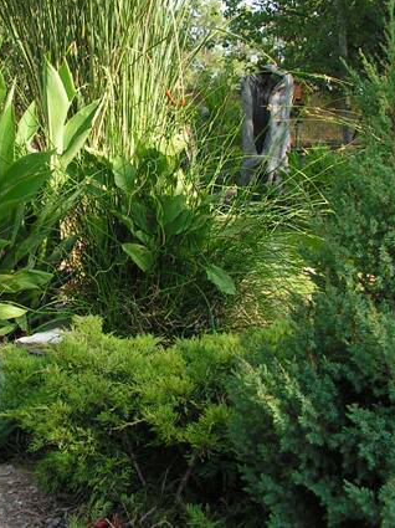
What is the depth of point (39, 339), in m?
3.199
